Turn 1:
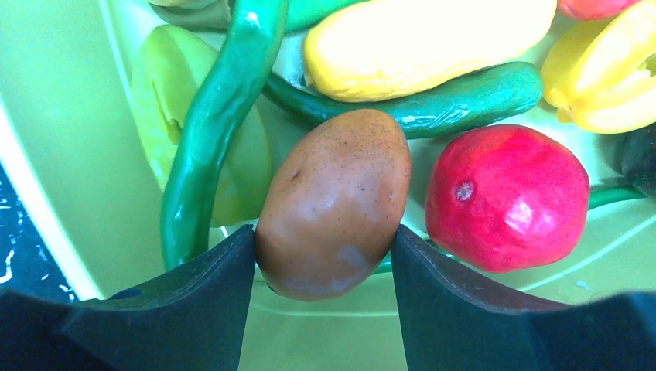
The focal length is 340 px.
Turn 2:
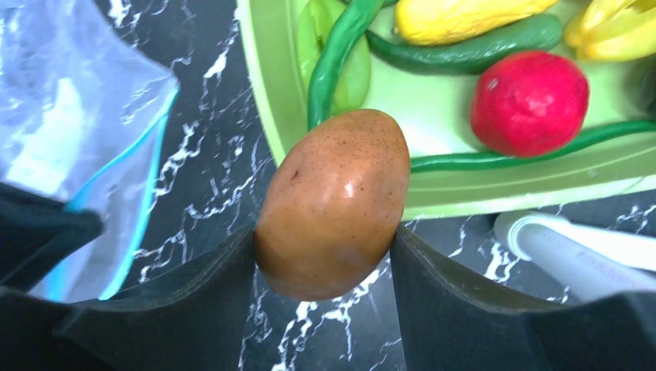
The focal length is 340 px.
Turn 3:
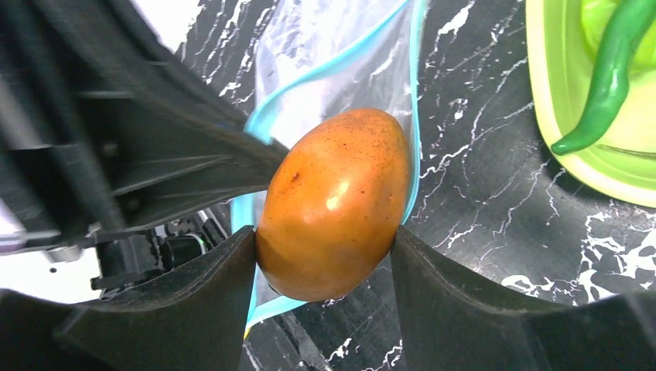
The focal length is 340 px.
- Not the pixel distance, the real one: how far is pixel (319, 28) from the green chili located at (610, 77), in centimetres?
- 29.0 cm
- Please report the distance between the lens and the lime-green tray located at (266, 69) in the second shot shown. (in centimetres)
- 24.4 cm
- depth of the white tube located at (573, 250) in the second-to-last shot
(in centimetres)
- 17.6 cm
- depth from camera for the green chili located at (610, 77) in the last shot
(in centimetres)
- 17.8 cm
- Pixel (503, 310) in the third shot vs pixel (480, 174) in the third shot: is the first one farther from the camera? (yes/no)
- no
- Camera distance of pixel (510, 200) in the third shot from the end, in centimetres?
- 14.0 cm
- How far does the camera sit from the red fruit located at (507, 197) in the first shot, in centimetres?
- 14.0 cm
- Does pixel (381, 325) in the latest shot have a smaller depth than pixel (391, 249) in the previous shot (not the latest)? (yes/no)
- no
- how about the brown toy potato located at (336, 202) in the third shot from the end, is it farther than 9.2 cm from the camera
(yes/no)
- yes
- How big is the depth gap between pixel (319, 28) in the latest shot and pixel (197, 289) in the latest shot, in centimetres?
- 30.3 cm
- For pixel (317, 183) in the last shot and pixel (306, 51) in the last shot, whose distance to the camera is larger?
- pixel (306, 51) in the last shot
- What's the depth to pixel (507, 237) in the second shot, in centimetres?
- 24.7 cm
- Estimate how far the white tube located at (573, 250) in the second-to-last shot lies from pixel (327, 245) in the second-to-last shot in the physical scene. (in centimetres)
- 14.3 cm
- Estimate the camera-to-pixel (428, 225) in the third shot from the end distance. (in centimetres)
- 17.3 cm
